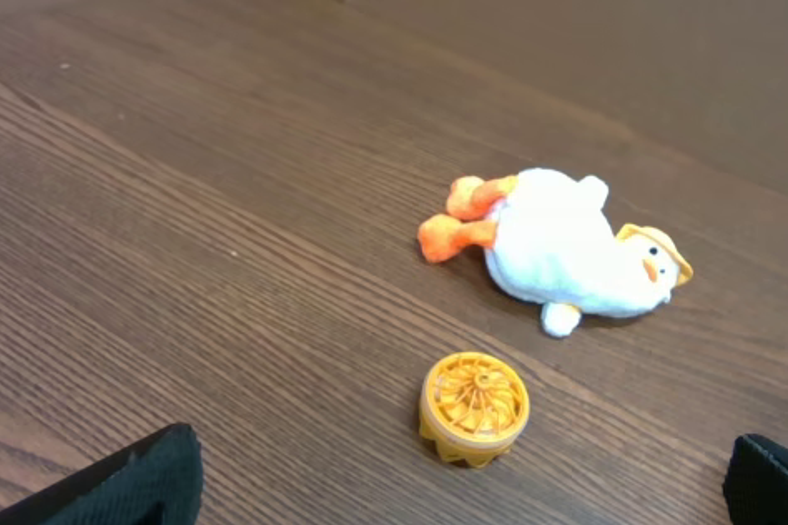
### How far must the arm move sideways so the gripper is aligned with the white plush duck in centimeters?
6.0 centimeters right

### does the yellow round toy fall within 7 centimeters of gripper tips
No

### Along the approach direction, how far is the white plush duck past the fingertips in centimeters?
20.6 centimeters

